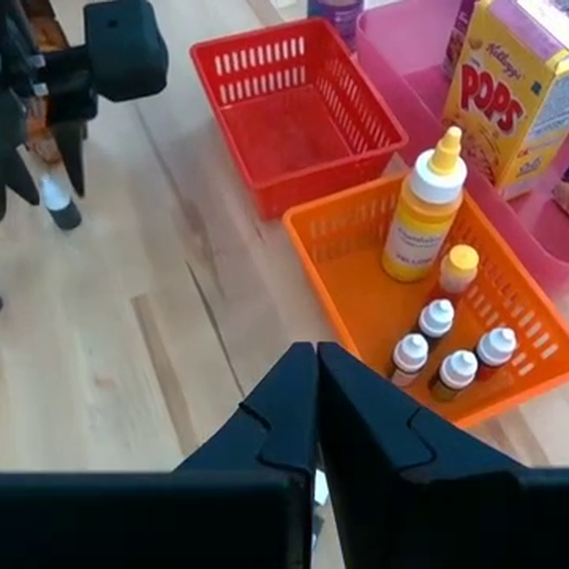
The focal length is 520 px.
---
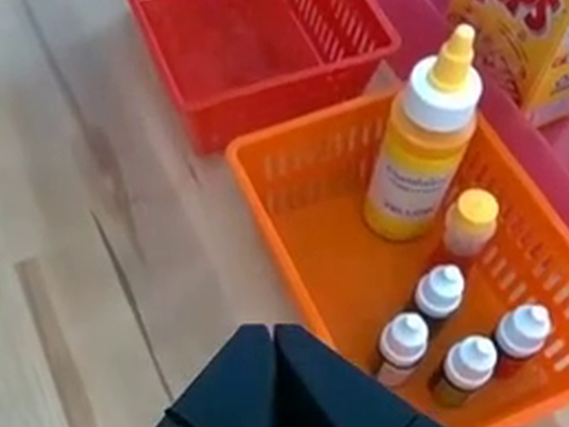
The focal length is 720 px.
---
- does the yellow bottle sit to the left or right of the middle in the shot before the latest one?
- Right
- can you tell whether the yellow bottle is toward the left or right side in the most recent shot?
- Right
